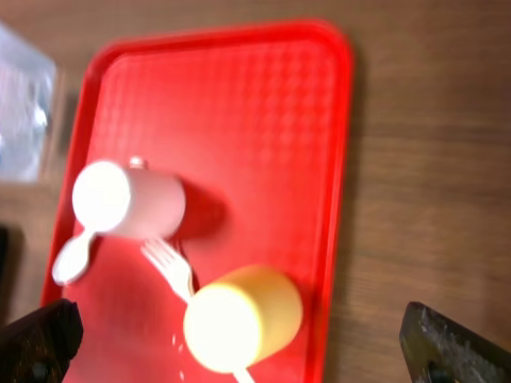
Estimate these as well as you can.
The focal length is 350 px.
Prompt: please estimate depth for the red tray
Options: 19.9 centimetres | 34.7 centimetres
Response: 34.7 centimetres

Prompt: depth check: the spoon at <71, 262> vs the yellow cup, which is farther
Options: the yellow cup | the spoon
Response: the spoon

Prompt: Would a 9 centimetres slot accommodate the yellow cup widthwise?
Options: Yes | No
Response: Yes

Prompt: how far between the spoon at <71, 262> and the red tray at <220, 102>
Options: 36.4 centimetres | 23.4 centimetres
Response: 23.4 centimetres

